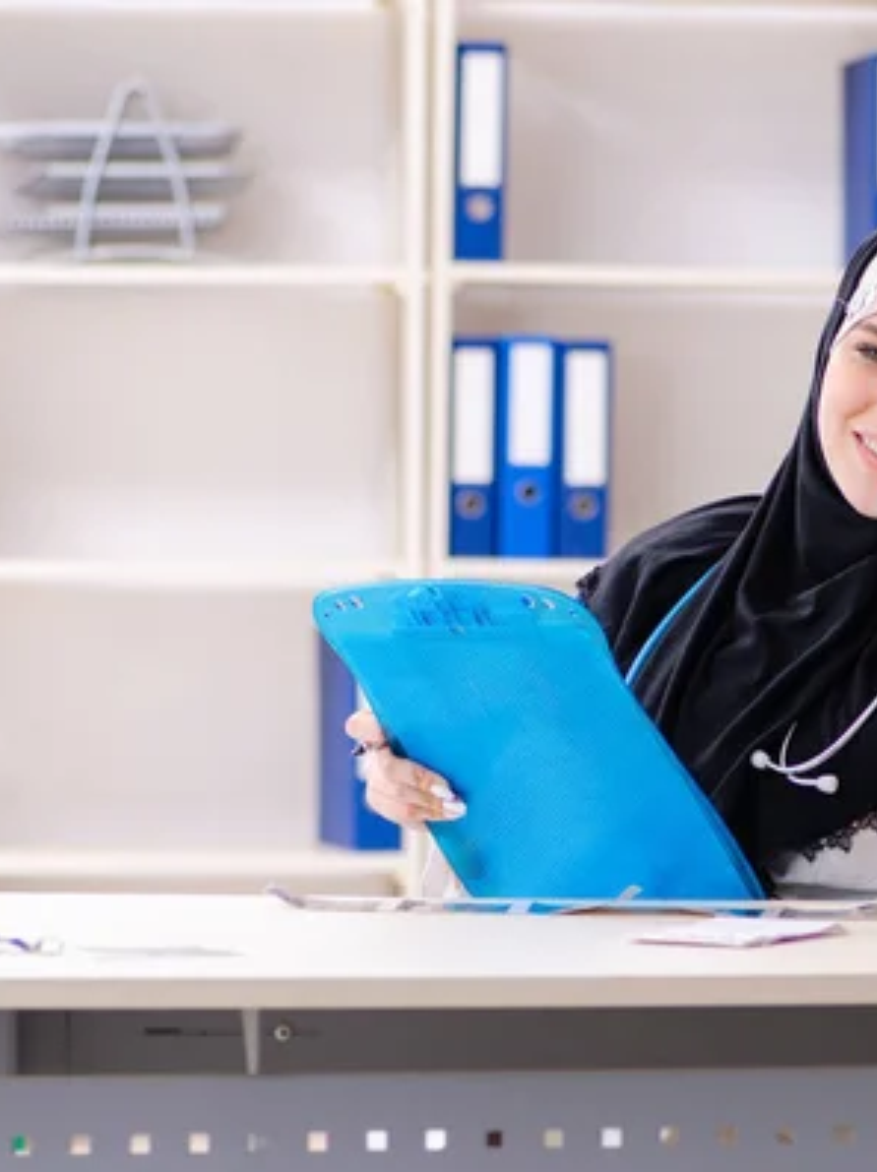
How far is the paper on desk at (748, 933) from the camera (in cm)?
531.5
